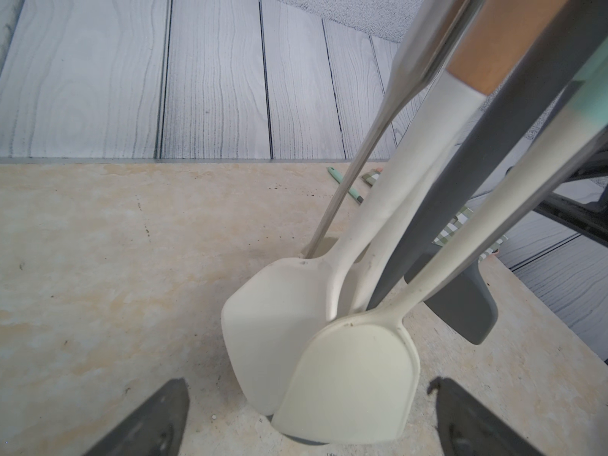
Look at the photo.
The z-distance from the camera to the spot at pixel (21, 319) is 23.7 centimetres.
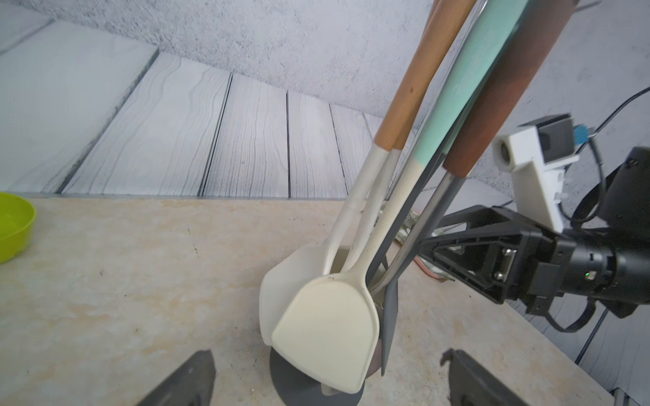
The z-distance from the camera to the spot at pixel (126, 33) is 39.3 centimetres.
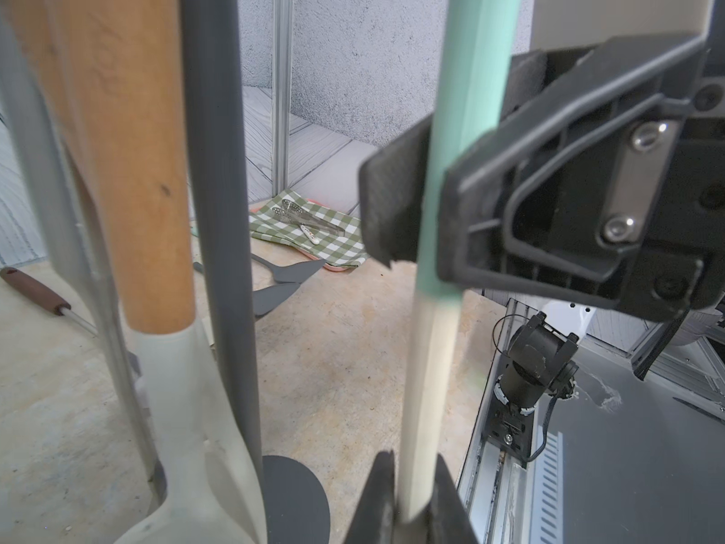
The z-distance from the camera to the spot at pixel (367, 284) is 64.4 centimetres.
